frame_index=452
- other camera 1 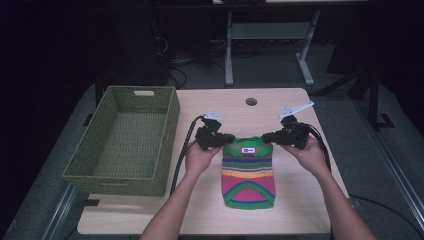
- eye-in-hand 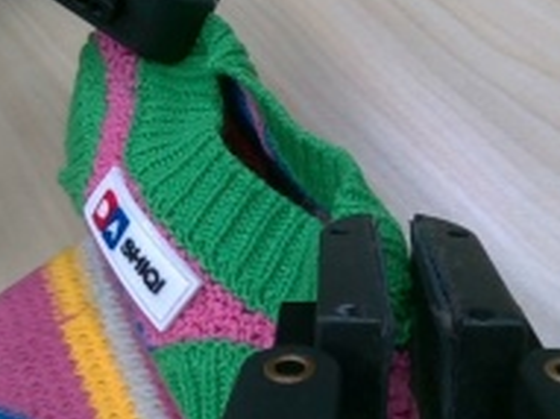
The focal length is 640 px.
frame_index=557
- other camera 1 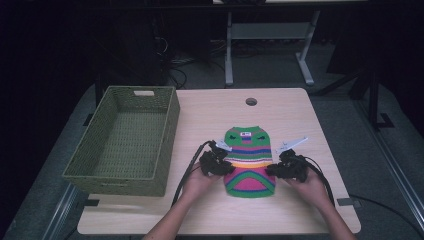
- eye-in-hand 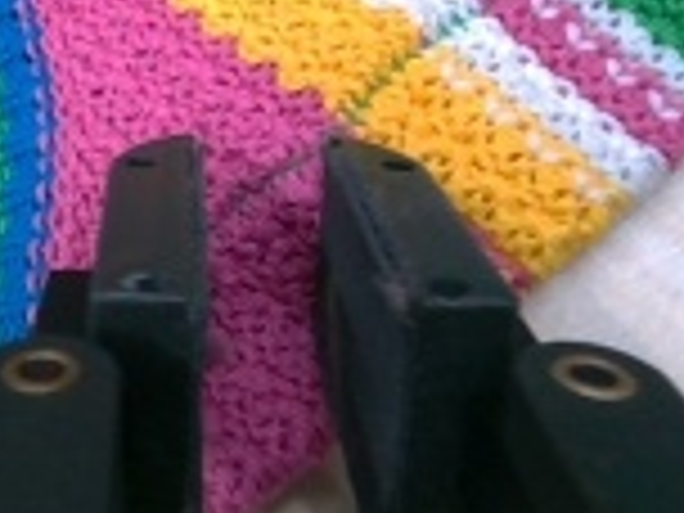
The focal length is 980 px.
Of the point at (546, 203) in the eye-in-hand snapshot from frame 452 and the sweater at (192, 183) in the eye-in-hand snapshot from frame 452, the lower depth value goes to the sweater at (192, 183) in the eye-in-hand snapshot from frame 452.
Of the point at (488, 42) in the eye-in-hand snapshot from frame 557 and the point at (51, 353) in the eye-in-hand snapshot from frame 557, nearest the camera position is the point at (51, 353) in the eye-in-hand snapshot from frame 557.
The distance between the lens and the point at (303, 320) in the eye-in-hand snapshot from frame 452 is 8.3 centimetres.
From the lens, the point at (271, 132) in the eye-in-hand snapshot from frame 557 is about 10.1 centimetres away.
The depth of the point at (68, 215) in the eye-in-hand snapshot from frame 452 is 26.5 centimetres.
